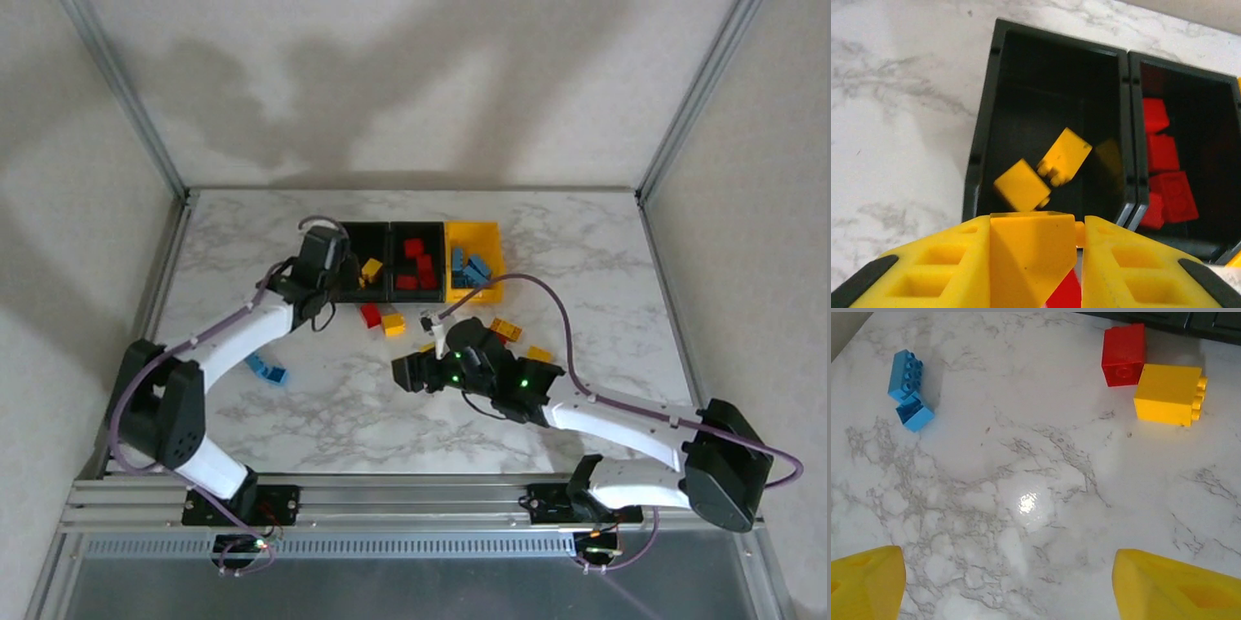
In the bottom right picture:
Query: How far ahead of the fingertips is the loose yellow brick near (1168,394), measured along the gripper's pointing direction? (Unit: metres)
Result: Roughly 0.149 m ahead of the tips.
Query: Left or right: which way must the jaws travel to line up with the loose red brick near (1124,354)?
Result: My answer: right.
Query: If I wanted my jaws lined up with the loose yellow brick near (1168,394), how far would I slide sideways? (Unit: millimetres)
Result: 112 mm to the right, roughly.
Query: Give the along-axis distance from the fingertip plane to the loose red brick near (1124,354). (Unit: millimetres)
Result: 191 mm ahead.
